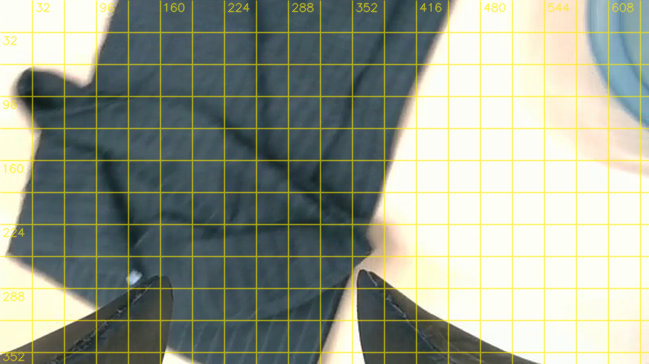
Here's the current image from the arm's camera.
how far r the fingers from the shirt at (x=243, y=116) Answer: 22.0 cm.
